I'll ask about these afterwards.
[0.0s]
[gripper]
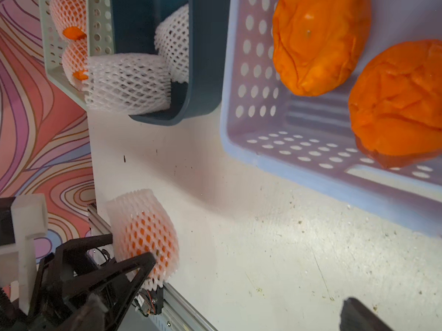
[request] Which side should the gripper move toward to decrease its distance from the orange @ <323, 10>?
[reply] right
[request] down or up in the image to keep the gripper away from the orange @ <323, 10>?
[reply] down
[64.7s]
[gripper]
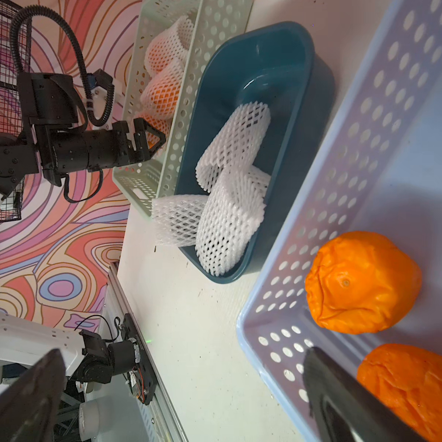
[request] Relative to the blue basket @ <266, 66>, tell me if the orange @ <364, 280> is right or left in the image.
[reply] right
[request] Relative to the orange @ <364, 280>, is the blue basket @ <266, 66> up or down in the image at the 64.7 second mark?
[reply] up
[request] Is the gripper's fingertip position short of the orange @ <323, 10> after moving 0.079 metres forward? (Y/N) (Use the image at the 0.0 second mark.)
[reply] Y.
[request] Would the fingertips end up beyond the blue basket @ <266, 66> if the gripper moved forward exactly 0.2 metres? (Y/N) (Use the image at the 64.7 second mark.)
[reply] N.
